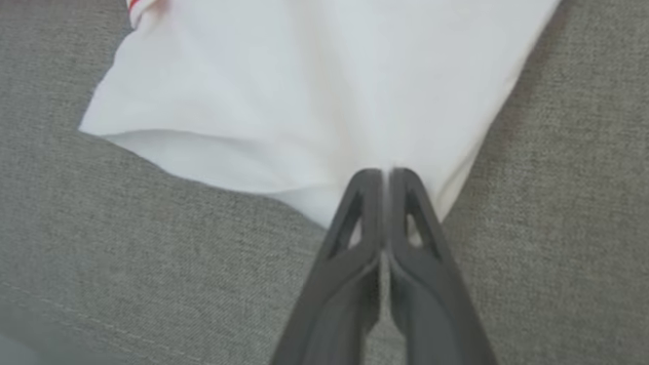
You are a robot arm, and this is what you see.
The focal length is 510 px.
Input: Distance from point (604, 320) to the white sleeve at (360, 59) (millimetres)?
Output: A straight line from the white sleeve at (360, 59) to point (604, 320) would be 87 millimeters long.
Input: Can you tell if point (61, 37) is closer to the camera than point (478, 29)?
Output: no
Input: What depth does the camera see the white sleeve at (360, 59) at (millimetres)?
Output: The white sleeve at (360, 59) appears at a camera distance of 134 millimeters.
Input: How long would a straight line from point (61, 37) to point (478, 29) be (millimetres)?
Output: In the real scene, point (61, 37) and point (478, 29) are separated by 166 millimeters, point to point.
Input: depth from camera for point (492, 257)
(in millimetres)
Output: The z-distance from the camera to point (492, 257) is 120 millimeters.
